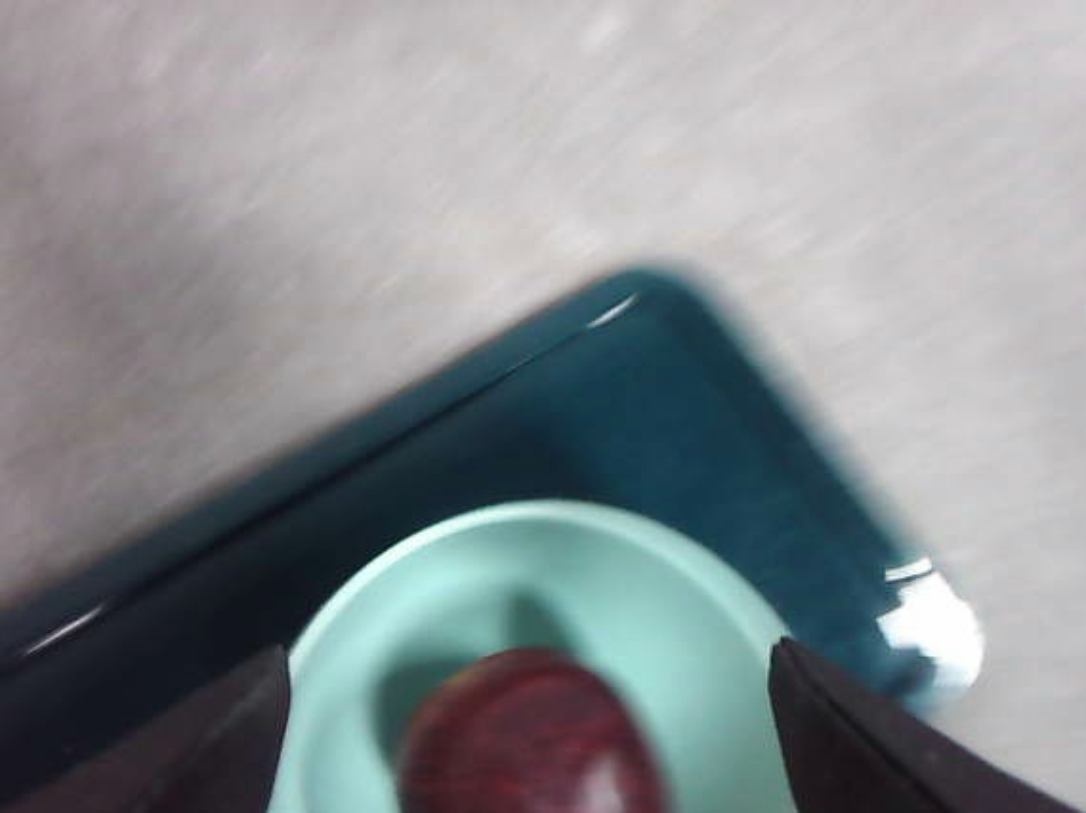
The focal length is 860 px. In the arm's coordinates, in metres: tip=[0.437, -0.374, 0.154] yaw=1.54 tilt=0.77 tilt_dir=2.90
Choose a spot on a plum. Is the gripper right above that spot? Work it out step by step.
Plum: pixel (533, 802)
Where the gripper would land: (476, 716)
Gap right in the image ≈ 0.012 m
Gap up in the image ≈ -0.017 m
Image right, in the arm's axes = (cos(yaw), sin(yaw)) = (cos(1.54), sin(1.54)) = (0.031, 1.000)
Image up, in the arm's axes = (-sin(yaw), cos(yaw)) = (-1.000, 0.031)
Move = gap right × image right + gap up × image up = 0.012 × (0.031, 1.000) + (-0.017) × (-1.000, 0.031) = (0.017, 0.011) m
Goal = tip + move = (0.437, -0.374) + (0.017, 0.011) = (0.454, -0.363) m
Distance to move = √(0.017² + 0.011²) = 0.02025 m
Lined up (within 0.02 m)? 0.02025 ≥ 0.02, so no
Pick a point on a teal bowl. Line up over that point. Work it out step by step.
Teal bowl: pixel (598, 583)
Where the gripper would land: (476, 716)
Gap right in the image ≈ 0.031 m
Gap up in the image ≈ 0.033 m
Image right, in the arm's axes = (cos(yaw), sin(yaw)) = (cos(1.54), sin(1.54)) = (0.031, 1.000)
Image up, in the arm's axes = (-sin(yaw), cos(yaw)) = (-1.000, 0.031)
Move = gap right × image right + gap up × image up = 0.031 × (0.031, 1.000) + 0.033 × (-1.000, 0.031) = (-0.032, 0.032) m
Goal = tip + move = (0.437, -0.374) + (-0.032, 0.032) = (0.405, -0.342) m
Distance to move = √((-0.032)² + 0.032²) = 0.045 m
Lined up before moving (within 0.02 m)? 0.045 ≥ 0.02, so no
